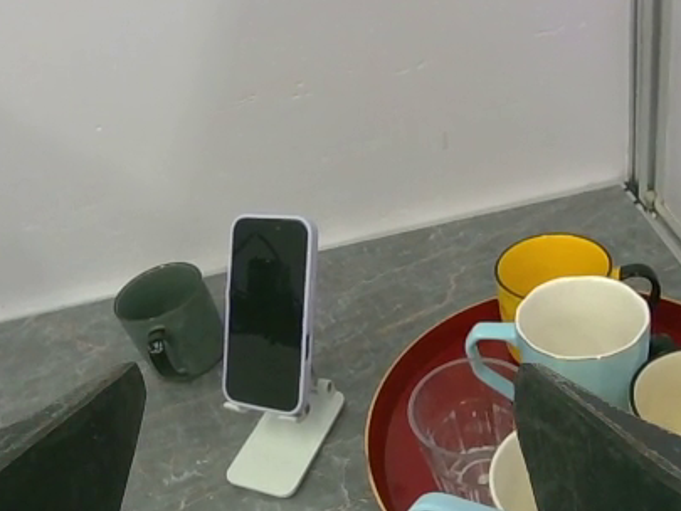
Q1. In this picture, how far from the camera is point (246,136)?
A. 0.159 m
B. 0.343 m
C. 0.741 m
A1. C. 0.741 m

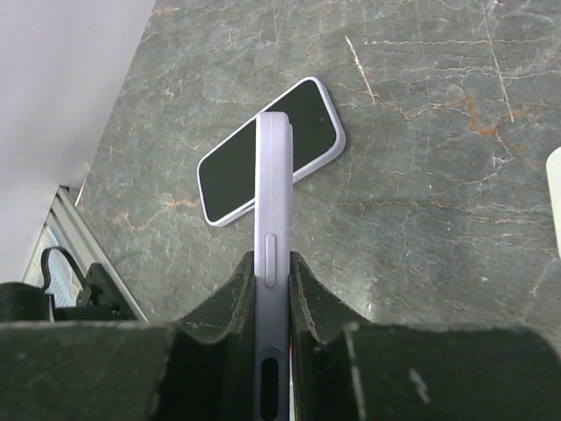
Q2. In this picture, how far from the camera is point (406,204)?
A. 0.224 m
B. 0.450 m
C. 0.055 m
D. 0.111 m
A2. A. 0.224 m

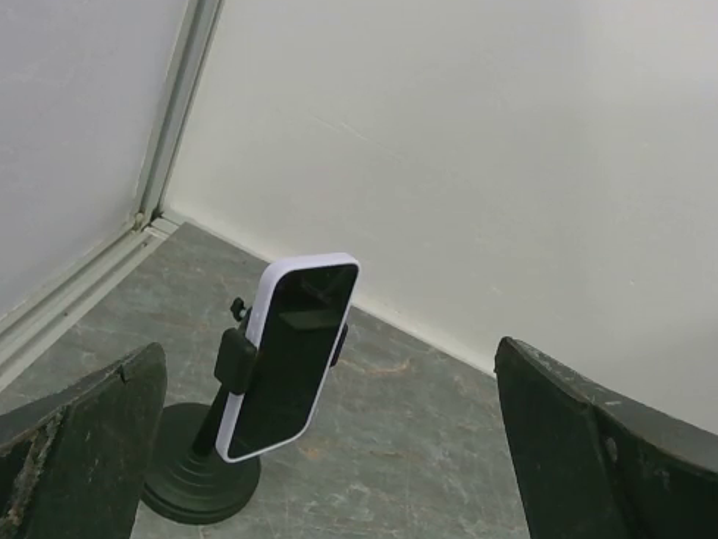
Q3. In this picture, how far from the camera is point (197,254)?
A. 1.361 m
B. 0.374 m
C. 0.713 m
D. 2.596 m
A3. C. 0.713 m

